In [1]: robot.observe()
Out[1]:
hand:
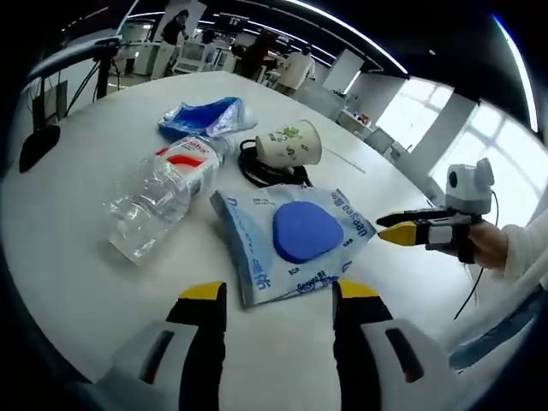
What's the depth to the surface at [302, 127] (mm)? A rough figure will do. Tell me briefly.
The camera is 238 millimeters from the surface at [302, 127].

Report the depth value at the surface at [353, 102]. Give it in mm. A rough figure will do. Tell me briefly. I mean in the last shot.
About 5030 millimeters from the camera.

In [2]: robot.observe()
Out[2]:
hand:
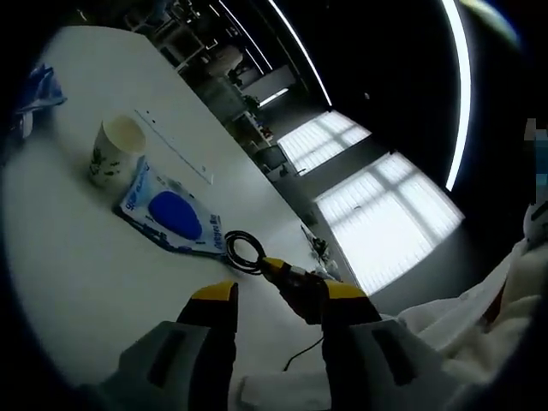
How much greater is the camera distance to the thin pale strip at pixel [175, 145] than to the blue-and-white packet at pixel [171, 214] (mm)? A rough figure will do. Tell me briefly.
Around 131 millimeters deeper.

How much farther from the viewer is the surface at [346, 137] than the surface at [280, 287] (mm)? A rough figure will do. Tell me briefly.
3102 millimeters more distance.

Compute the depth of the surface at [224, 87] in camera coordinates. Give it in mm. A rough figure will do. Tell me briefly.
It's 1322 millimeters away.

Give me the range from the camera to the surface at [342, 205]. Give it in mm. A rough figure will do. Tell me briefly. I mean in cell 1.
Estimated at 271 millimeters.

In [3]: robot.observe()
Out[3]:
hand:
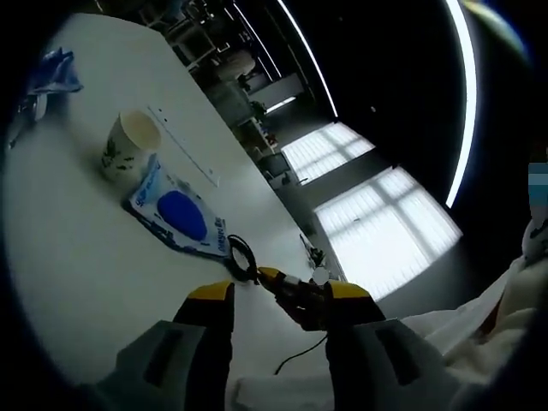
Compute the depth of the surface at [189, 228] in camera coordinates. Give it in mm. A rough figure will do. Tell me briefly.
I'd say 272 millimeters.

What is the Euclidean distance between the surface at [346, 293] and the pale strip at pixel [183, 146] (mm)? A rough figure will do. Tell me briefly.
My estimate is 451 millimeters.

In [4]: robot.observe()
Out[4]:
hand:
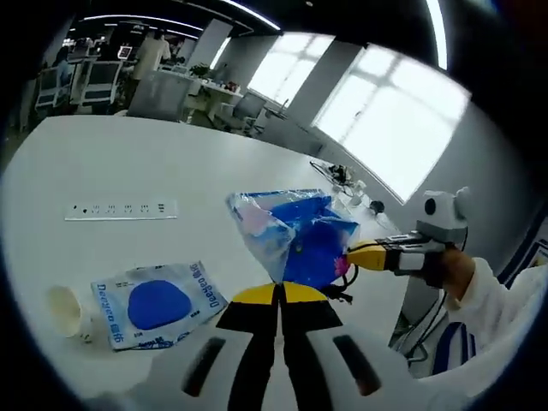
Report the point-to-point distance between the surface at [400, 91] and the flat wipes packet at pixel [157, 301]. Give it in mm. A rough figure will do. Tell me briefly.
Just about 2719 millimeters.

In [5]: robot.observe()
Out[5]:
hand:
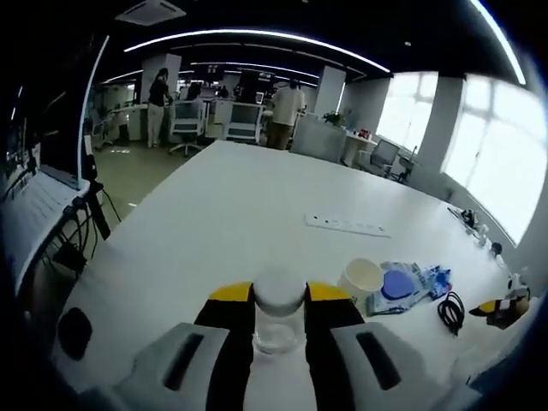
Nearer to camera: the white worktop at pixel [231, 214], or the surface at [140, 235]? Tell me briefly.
I'd say the surface at [140, 235].

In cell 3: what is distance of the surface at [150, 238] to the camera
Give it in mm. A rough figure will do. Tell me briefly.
195 millimeters, roughly.

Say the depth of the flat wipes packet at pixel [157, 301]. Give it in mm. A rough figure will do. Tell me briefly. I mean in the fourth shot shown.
The depth is 197 millimeters.

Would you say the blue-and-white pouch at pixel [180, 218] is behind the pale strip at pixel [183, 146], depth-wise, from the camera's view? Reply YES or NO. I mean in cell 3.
NO

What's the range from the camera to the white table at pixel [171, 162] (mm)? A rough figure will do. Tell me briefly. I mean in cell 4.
About 484 millimeters.

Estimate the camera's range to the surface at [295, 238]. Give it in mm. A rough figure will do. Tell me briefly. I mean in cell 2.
Approximately 1020 millimeters.

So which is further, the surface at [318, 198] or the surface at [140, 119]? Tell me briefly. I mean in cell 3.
I think the surface at [318, 198].

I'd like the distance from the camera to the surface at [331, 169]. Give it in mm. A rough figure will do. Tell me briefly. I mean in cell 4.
Its depth is about 1439 millimeters.

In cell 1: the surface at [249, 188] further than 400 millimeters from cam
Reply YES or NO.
NO

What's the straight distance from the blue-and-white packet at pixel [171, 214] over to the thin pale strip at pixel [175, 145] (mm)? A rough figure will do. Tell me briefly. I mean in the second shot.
225 millimeters

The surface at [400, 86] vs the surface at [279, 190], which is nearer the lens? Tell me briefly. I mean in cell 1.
The surface at [279, 190] is the nearer one.

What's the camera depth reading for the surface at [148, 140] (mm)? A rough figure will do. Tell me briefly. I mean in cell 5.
It's roughly 2626 millimeters from the lens.

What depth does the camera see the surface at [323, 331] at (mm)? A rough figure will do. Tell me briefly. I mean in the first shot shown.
The camera is 135 millimeters from the surface at [323, 331].

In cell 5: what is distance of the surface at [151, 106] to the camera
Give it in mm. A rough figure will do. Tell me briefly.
Close to 2280 millimeters.

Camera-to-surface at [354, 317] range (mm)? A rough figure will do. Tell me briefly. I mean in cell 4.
Estimated at 380 millimeters.

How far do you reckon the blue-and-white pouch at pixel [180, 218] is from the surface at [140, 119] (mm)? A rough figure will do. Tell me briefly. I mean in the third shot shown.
Approximately 166 millimeters.

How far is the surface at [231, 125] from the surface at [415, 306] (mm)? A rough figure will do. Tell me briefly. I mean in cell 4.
Around 3505 millimeters.

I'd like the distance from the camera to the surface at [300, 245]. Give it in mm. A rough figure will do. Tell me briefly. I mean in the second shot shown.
Its depth is about 1018 millimeters.

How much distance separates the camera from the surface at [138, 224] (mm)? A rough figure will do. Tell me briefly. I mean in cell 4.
It's 281 millimeters away.

